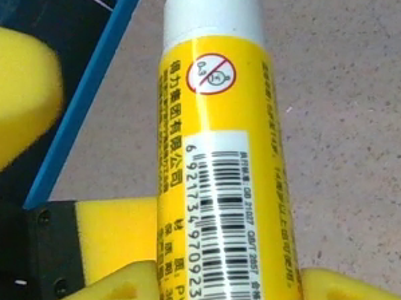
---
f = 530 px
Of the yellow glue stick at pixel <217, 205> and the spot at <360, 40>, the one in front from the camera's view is the yellow glue stick at pixel <217, 205>.
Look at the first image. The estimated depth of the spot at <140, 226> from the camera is 16 cm.
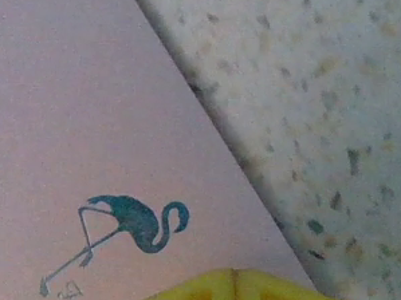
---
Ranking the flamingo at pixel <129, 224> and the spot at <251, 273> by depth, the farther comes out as the flamingo at pixel <129, 224>.
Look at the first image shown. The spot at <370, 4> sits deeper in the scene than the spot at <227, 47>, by 33 cm.
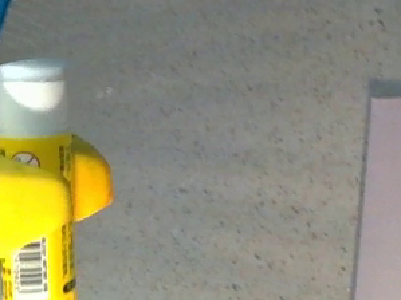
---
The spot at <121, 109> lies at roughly 51 cm from the camera.
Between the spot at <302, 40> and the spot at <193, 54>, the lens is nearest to the spot at <302, 40>.
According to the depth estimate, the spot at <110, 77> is 53 cm from the camera.
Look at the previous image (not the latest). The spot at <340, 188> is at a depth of 10 cm.
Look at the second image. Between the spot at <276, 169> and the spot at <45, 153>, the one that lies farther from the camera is the spot at <45, 153>.
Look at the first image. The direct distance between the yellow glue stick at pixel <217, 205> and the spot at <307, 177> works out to 34 cm.
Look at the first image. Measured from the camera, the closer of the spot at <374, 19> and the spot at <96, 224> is the spot at <96, 224>.
